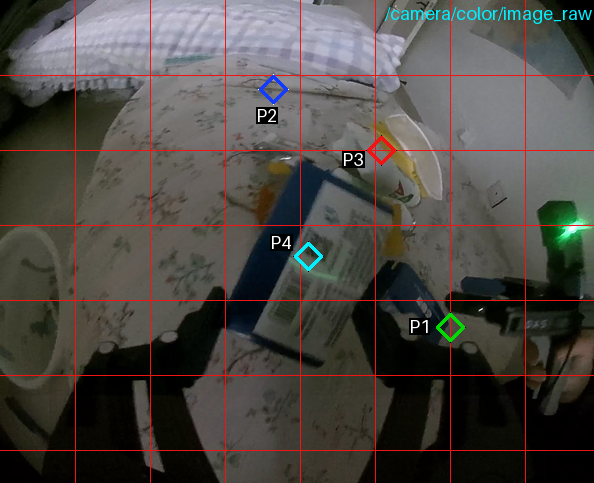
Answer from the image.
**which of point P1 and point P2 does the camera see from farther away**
Point P2 is further.

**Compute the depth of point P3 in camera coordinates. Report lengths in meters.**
0.207 metres, roughly.

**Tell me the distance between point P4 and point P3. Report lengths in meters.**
Roughly 0.166 metres in a straight line.

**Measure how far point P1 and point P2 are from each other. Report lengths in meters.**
About 0.421 metres.

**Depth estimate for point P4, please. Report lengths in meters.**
Looks like 0.101 metres.

